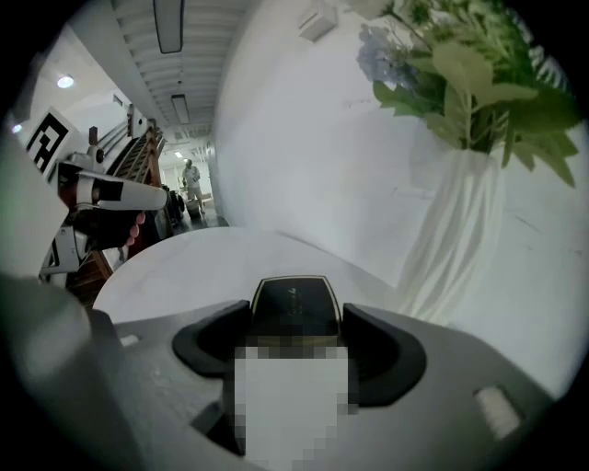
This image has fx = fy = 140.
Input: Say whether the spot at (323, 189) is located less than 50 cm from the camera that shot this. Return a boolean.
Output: True
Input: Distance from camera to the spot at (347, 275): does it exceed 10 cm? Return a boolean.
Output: True
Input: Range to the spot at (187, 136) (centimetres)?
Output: 263.0
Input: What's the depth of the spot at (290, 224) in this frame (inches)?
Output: 18.7
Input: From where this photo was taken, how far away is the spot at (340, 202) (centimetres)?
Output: 27.6
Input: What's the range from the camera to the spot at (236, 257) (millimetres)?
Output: 332
